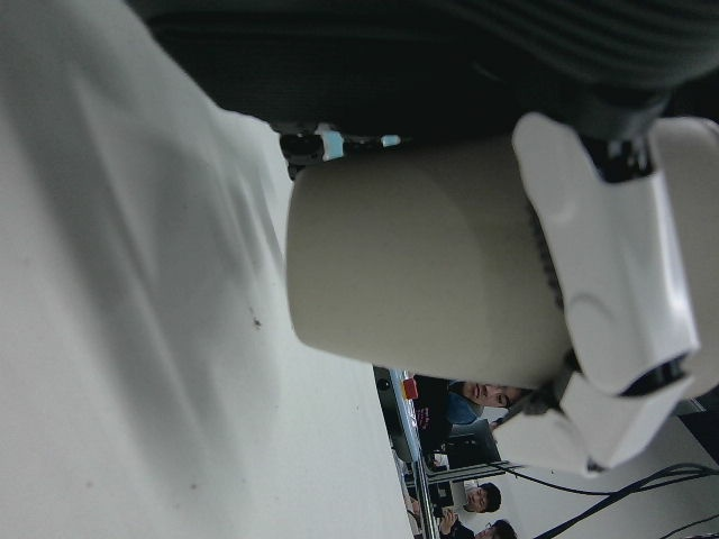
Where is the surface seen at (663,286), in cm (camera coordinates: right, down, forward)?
(4.4, 0.3, 7.5)

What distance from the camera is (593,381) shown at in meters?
0.09

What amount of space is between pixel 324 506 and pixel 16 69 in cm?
23.3

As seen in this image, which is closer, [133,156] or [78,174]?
[78,174]

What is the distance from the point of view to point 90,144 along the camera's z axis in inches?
4.76

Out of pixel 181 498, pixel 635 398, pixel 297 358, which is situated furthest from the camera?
pixel 297 358

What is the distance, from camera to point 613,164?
0.07m

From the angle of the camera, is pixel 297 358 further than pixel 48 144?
Yes

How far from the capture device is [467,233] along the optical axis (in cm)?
10.3

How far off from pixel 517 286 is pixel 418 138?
0.129 ft

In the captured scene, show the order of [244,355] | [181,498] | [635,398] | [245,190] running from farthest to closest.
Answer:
1. [245,190]
2. [244,355]
3. [181,498]
4. [635,398]

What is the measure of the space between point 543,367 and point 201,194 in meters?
0.13

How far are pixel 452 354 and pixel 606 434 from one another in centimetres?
3.3

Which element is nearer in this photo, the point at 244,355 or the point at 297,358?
the point at 244,355

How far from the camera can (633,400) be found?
8.2 cm

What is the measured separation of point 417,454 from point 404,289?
71.9 cm

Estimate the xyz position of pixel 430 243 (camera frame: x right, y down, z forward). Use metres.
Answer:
(0.014, -0.005, 0.105)

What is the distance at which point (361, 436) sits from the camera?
41.5cm

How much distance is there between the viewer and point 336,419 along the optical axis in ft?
1.09

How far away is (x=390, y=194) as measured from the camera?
0.11 meters

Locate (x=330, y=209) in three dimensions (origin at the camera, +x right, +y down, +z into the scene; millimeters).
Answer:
(-7, -13, 116)

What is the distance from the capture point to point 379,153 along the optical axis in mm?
120

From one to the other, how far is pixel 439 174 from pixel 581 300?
40 mm
